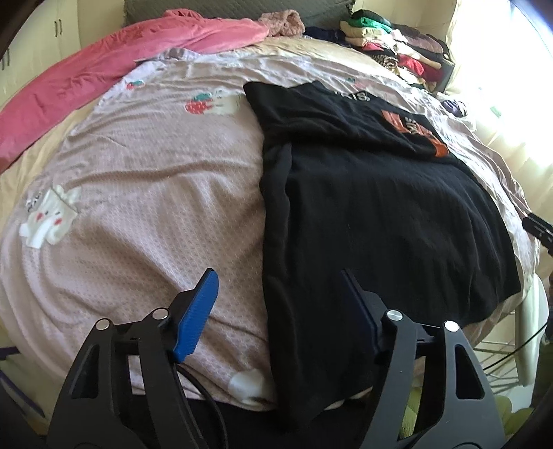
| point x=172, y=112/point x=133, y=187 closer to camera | point x=133, y=187 |
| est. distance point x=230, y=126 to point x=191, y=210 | 14.3 cm |
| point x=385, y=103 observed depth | 37.3 cm |
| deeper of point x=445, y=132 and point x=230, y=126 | point x=445, y=132 |
